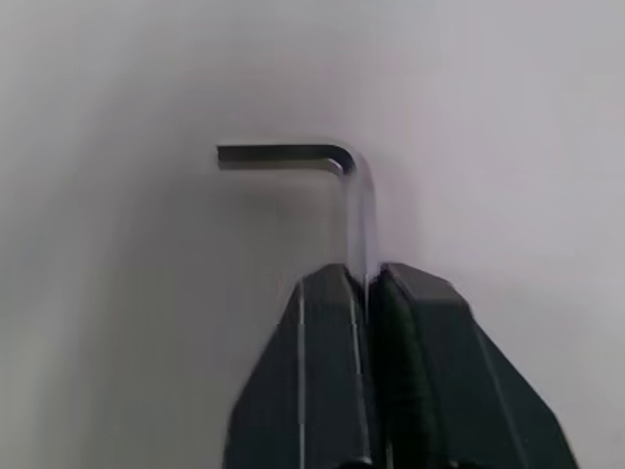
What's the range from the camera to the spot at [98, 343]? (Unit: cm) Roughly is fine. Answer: 10 cm
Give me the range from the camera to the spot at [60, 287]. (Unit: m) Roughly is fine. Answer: 0.10 m
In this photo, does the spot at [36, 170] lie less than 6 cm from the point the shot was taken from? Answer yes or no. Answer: no
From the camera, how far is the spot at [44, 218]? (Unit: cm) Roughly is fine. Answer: 11 cm
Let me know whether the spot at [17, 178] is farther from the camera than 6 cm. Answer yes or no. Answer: yes
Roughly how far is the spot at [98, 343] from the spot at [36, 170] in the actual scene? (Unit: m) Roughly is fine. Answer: 0.04 m
